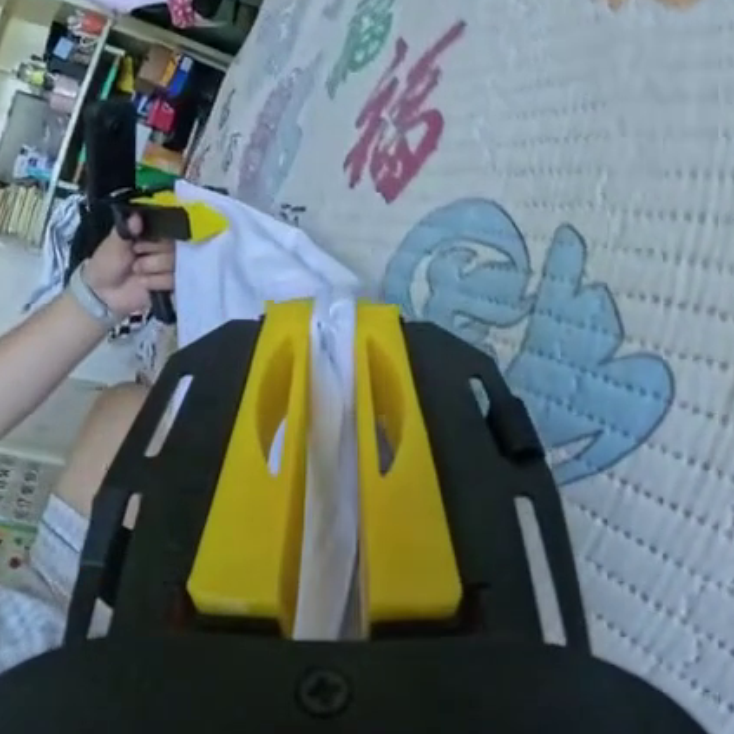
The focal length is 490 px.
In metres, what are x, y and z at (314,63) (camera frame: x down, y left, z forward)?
(-0.341, 0.054, 0.484)

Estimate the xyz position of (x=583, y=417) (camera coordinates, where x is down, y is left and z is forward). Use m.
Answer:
(0.020, -0.082, 0.176)

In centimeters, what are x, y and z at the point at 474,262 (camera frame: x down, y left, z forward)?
(-5.1, -5.4, 23.6)

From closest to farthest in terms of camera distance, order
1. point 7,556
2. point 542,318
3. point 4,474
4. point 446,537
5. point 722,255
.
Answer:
point 446,537 → point 722,255 → point 542,318 → point 7,556 → point 4,474

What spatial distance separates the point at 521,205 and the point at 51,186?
2.820m

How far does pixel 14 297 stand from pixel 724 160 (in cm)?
361.5

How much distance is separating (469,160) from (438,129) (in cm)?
4.3

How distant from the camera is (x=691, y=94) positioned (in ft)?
0.484

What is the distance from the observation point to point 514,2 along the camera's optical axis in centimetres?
23.1

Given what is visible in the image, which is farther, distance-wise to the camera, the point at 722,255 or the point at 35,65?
the point at 35,65

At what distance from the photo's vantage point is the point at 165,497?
72 mm

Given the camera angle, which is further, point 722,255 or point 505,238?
point 505,238

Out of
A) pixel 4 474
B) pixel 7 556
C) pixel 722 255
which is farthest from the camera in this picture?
pixel 4 474

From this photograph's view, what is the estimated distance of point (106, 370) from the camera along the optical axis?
3397mm

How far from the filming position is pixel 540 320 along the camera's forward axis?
199 millimetres

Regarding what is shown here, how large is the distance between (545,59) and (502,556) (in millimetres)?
240

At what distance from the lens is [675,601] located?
13.3cm

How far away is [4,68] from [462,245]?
341.3cm

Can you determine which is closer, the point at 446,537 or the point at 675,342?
the point at 446,537

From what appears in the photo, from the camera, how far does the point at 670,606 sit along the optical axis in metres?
0.134

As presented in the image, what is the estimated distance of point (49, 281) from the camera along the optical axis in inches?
30.72

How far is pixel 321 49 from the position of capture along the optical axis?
480 mm

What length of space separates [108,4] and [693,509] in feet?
7.588
